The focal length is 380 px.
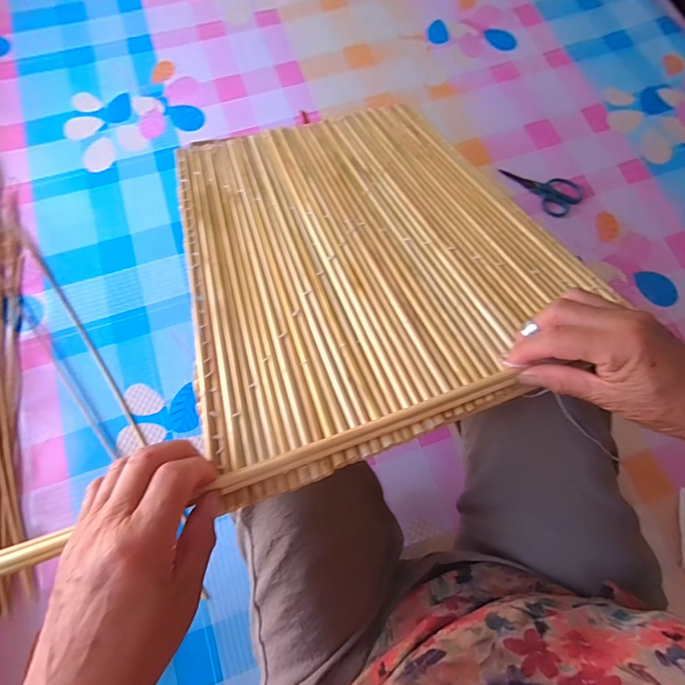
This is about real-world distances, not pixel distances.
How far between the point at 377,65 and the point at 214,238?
0.76 metres

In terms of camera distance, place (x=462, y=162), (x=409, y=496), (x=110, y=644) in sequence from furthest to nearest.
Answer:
(x=409, y=496) > (x=462, y=162) > (x=110, y=644)

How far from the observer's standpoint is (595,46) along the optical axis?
0.91 metres

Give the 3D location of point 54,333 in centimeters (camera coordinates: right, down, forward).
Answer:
(-52.7, -1.6, 70.3)

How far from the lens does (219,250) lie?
1.284 ft

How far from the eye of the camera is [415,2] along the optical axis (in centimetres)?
94.5

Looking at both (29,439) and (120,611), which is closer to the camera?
(120,611)

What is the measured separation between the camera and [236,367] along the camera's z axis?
1.010 feet

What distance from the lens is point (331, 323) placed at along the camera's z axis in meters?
0.33

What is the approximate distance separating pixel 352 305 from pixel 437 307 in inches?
2.93

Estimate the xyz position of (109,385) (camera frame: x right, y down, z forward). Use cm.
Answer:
(-42.1, 7.7, 69.3)

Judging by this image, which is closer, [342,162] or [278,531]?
[278,531]

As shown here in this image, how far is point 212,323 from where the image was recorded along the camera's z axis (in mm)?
335

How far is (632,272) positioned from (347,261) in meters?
0.69

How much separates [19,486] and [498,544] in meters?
0.74

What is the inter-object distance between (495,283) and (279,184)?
0.27m

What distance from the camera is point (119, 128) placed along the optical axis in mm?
838

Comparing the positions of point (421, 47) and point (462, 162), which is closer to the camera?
point (462, 162)

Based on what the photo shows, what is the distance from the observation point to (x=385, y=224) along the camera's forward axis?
40.4 centimetres

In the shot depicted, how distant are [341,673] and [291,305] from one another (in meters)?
0.30

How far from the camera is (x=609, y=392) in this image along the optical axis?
243mm

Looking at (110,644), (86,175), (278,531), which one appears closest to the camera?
(110,644)

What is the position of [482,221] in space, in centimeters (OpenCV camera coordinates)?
(14.6, -12.7, 40.2)
